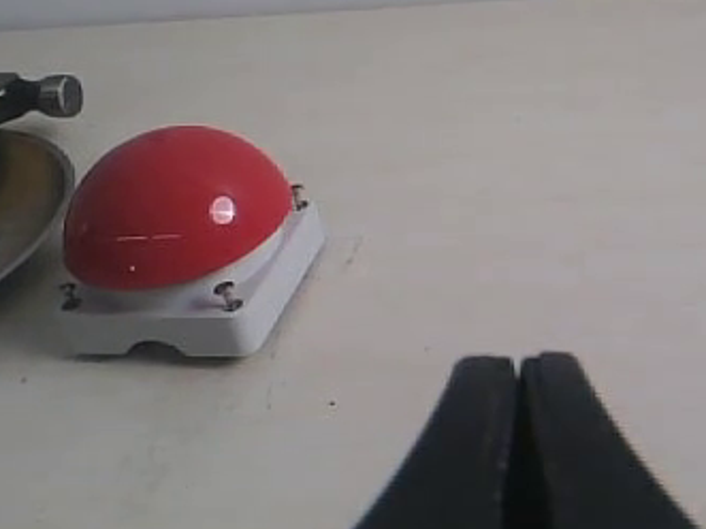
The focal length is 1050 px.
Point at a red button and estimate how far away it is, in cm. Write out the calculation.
Position in the image: (180, 201)
Edge pixels: (65, 232), (284, 177)
Size in the image = sqrt((284 - 65)**2 + (232 - 177)**2) = 226 px
Physical size ~ 8.6 cm
Depth = focal length * physical size / size in the image = 1050 * 8.6 / 226 = 40.0 cm
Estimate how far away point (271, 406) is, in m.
0.390
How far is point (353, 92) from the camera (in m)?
0.605
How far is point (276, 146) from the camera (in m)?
0.561
